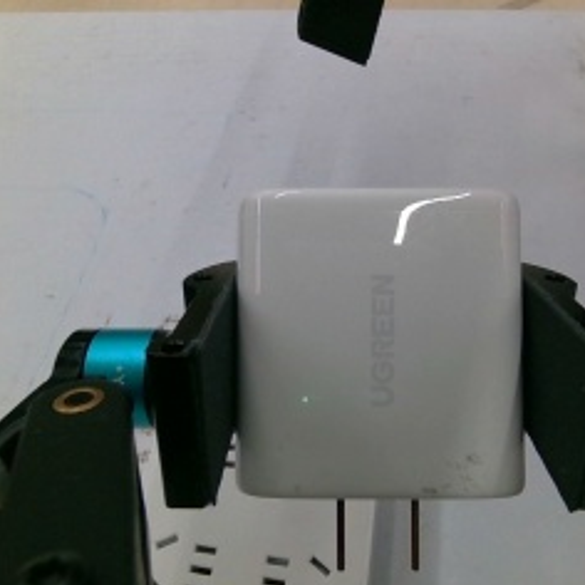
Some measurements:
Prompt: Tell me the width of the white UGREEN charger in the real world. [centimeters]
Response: About 4.1 cm, judging by the image.

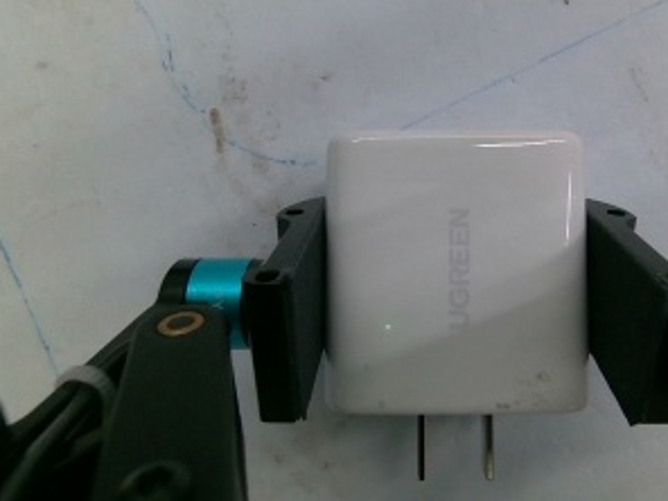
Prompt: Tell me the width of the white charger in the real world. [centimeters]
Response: About 4.1 cm, judging by the image.

